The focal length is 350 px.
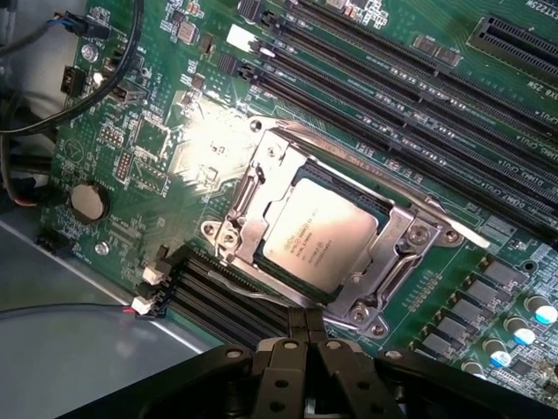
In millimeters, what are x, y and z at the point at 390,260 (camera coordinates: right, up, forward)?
(46, -21, 144)

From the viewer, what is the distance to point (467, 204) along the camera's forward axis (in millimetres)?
136

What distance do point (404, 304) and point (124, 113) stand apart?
15.8cm

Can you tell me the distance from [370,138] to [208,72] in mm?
74

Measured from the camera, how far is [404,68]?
127mm

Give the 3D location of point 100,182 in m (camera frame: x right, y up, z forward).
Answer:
(-0.093, 0.014, 0.181)

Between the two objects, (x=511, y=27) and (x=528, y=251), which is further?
(x=528, y=251)

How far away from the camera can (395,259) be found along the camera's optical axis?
0.144m

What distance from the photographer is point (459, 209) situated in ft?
0.450

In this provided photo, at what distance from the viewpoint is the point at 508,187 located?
129 mm

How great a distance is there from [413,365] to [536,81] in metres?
0.105

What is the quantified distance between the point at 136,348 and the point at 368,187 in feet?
0.445

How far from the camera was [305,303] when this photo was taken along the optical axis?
16.3 cm

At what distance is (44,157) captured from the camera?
0.660ft

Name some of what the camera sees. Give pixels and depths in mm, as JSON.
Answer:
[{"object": "cpu", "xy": [317, 235], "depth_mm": 148}, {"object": "motherboard", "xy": [165, 148], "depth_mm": 165}]

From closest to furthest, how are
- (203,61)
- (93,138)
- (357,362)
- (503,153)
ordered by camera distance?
(357,362) → (503,153) → (203,61) → (93,138)

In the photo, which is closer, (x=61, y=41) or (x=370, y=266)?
(x=370, y=266)

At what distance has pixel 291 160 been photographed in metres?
0.144
